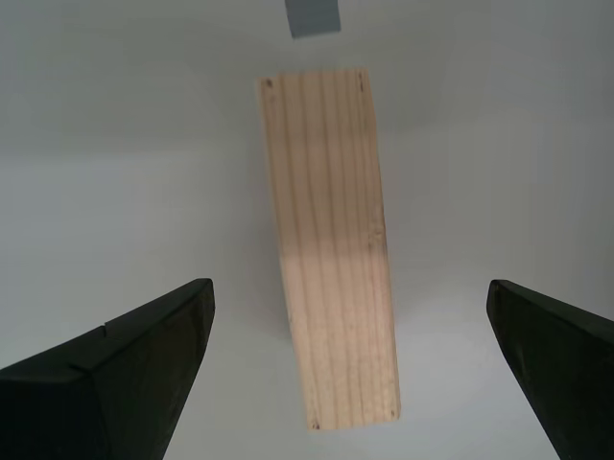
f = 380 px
**Question:** Has the point at (289, 128) got more than 6.5 centimeters of space between it and the camera? Yes or no?
**Answer:** Yes

**Question:** How much distance separates the camera from the point at (375, 264) (centimeters)?
**Answer:** 13.1

**Question:** Looking at this photo, is the point at (240, 117) farther from the camera than the point at (477, 382)? Yes or no?
**Answer:** No

**Question:** depth of the point at (59, 92)
(in centimeters)
**Answer:** 17.3

**Question:** What's the distance to the point at (245, 201) from the camera position (centimeters)?
**Answer:** 18.4

